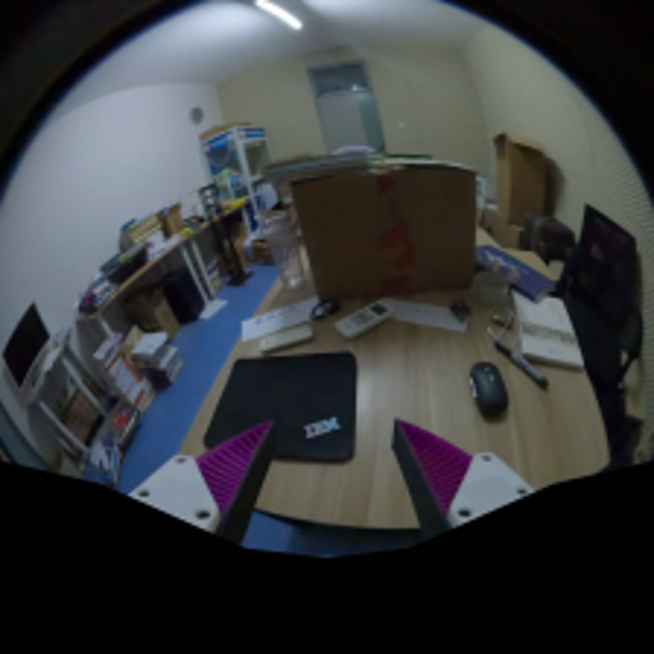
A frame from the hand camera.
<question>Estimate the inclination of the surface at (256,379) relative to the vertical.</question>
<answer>87 deg</answer>
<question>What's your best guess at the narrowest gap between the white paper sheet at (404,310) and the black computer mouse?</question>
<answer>12.0 cm</answer>
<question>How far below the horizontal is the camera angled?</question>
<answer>38 deg</answer>
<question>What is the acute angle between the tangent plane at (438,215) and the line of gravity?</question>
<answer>1 deg</answer>
